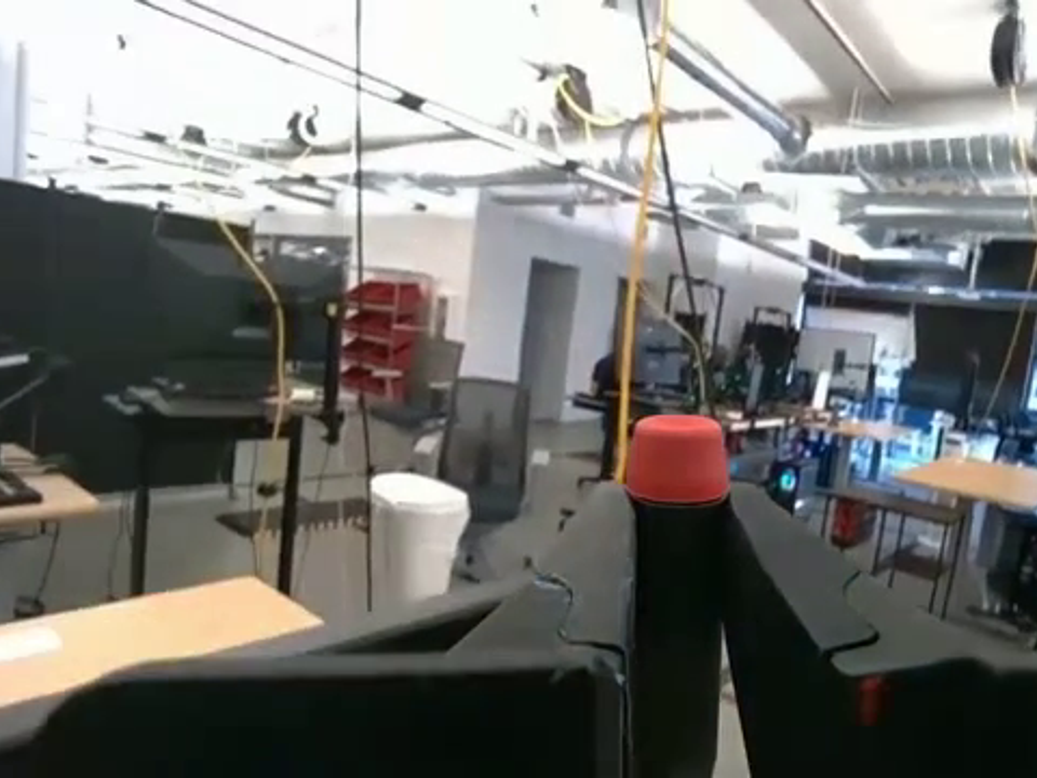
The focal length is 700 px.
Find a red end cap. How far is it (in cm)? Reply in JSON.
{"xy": [677, 461], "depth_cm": 9.6}
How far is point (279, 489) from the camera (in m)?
2.81
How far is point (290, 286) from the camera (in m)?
2.58
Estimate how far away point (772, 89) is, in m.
4.25
